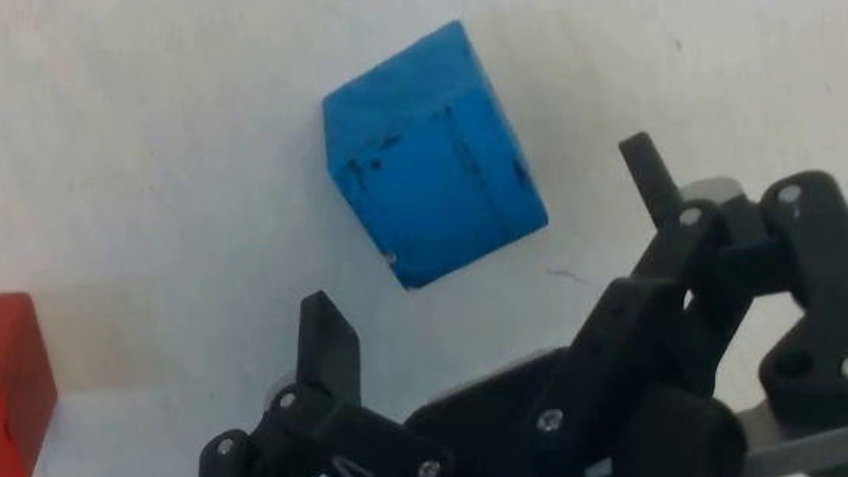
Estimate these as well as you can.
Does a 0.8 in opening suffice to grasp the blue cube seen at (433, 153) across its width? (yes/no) No.
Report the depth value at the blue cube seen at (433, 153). Roughly 25 cm.
